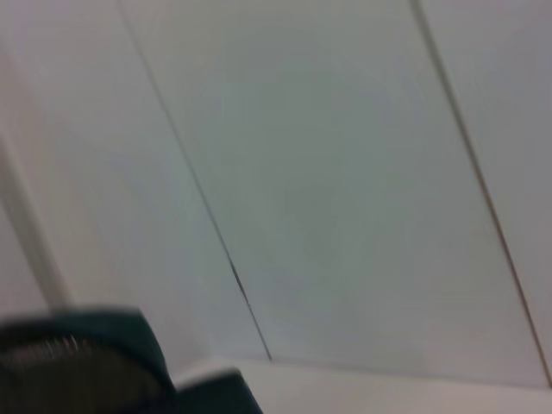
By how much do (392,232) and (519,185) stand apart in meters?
0.11

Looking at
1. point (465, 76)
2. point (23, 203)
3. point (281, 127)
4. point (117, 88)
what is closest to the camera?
point (465, 76)

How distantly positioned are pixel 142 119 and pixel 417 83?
34.8 centimetres

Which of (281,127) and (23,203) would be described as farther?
(23,203)

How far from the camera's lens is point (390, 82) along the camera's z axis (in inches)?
15.52

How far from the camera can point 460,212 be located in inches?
15.54

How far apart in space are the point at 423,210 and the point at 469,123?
0.255ft

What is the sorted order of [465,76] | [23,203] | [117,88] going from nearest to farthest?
[465,76]
[117,88]
[23,203]

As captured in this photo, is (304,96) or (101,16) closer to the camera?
(304,96)

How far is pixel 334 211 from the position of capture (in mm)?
469

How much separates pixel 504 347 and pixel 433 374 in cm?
7.3

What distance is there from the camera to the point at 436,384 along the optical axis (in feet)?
1.47

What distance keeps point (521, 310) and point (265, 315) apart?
28.4cm

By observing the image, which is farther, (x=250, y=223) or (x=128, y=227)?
(x=128, y=227)

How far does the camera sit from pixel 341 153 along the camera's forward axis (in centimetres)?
44.2

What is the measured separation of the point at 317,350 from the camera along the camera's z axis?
55.4 cm

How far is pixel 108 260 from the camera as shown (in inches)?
31.48

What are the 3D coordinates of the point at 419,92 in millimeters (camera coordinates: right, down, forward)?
(101, -85, 383)

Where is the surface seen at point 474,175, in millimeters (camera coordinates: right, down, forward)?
(139, -24, 379)

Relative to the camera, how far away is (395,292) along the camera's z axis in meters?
0.46

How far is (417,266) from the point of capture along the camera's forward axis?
434 millimetres

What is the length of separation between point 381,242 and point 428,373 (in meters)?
0.12

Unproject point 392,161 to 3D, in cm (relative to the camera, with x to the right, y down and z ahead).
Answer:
(8.8, -3.7, 41.5)
